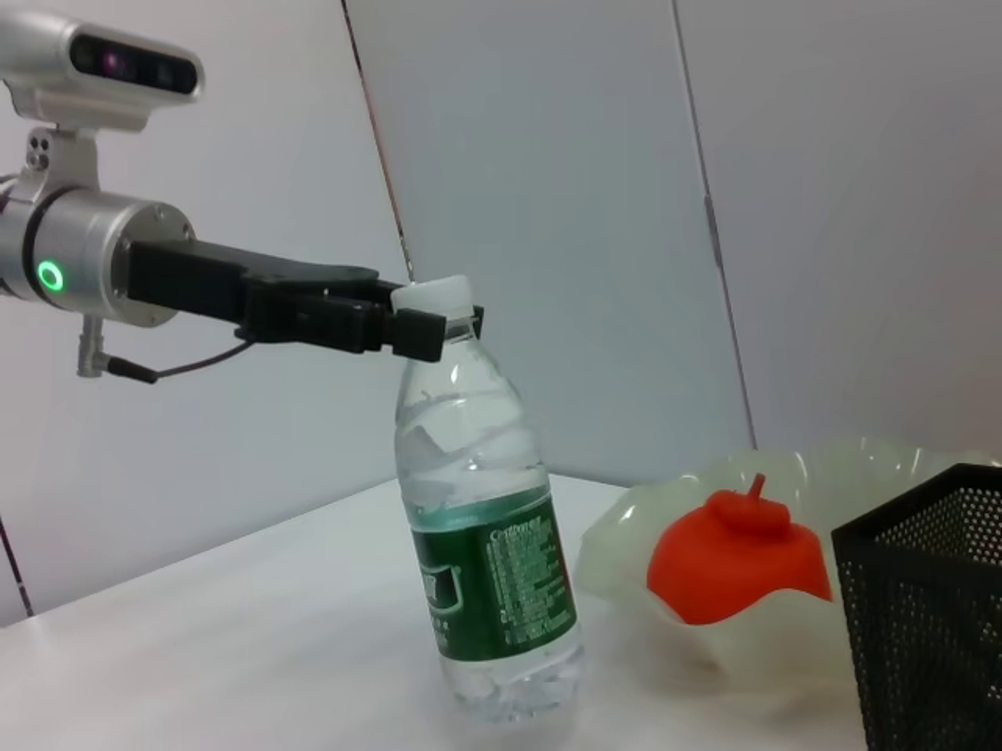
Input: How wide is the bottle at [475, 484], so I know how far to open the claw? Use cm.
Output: ~6.4cm
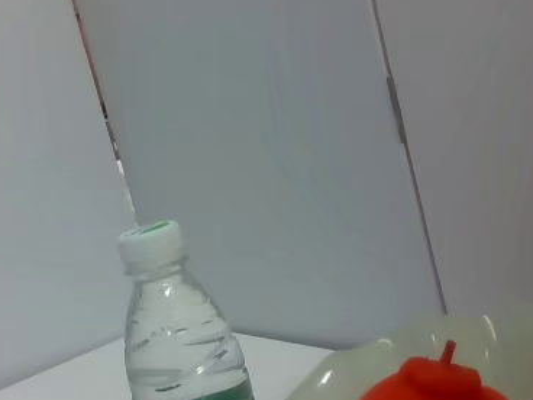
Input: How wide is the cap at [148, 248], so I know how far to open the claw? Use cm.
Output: ~2.0cm
